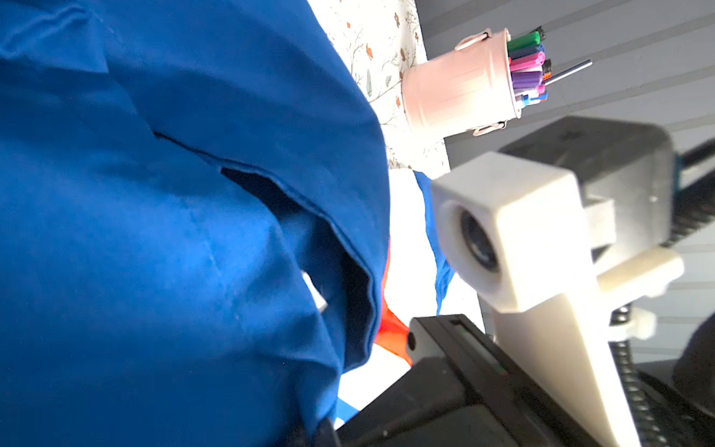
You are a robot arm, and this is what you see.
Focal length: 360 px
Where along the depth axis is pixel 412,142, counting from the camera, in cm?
46.9
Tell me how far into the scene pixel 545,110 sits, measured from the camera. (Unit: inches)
23.6
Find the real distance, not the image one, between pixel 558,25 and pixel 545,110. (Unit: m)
0.108
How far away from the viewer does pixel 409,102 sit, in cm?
45.5
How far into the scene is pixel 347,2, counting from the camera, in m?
0.354
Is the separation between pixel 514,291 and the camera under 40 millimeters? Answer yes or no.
No
